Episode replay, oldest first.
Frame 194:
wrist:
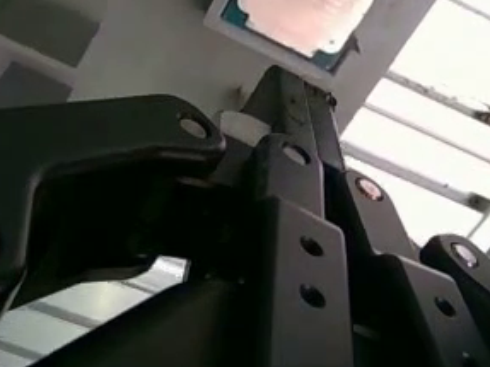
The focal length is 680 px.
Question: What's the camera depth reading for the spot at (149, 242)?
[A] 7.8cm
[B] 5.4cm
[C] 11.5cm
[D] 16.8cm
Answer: C

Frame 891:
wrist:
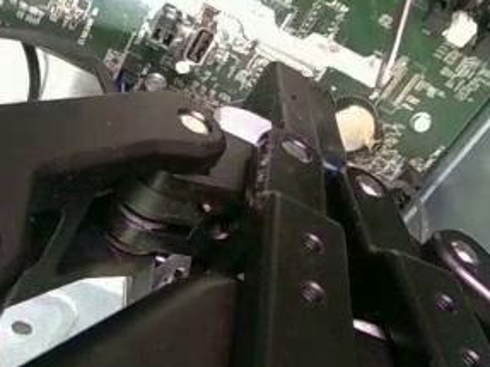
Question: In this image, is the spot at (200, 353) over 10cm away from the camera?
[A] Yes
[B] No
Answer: B

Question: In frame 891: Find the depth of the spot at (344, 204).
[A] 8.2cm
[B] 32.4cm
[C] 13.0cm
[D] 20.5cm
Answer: C

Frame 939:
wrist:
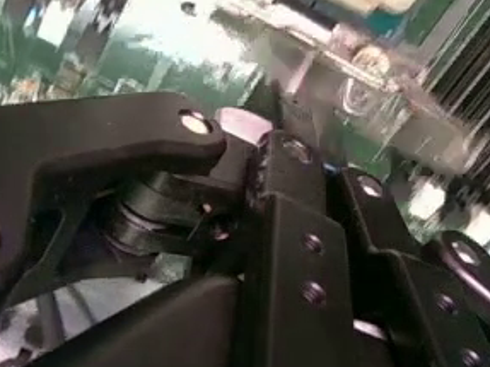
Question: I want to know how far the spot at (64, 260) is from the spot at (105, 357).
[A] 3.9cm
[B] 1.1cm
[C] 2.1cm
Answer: A

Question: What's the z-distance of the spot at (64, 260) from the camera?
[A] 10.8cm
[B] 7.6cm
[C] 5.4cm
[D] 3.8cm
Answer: A

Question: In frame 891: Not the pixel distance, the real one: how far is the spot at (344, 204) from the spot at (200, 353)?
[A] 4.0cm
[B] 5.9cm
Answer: B

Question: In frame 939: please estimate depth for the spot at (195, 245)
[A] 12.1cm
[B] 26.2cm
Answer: A

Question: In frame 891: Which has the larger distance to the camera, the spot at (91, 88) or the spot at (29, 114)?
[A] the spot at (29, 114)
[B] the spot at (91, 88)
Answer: B

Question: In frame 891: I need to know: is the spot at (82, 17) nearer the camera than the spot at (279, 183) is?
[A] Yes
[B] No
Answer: B

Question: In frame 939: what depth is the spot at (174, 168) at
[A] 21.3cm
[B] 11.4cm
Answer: B

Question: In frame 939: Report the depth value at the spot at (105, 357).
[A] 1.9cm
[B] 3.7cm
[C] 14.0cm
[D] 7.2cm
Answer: D

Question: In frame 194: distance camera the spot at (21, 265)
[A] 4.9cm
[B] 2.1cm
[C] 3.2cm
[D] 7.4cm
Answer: D

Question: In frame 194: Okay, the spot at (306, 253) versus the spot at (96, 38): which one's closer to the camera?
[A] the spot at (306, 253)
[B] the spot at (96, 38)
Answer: A

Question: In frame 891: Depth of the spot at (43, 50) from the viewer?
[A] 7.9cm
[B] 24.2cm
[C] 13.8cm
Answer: B

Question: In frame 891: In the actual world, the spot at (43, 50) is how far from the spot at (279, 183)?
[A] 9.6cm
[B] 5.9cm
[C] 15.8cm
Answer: C

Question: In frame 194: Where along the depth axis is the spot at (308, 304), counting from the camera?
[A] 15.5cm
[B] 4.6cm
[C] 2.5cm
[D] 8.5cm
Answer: D

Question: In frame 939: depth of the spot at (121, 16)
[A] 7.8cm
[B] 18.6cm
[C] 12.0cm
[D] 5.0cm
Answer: B

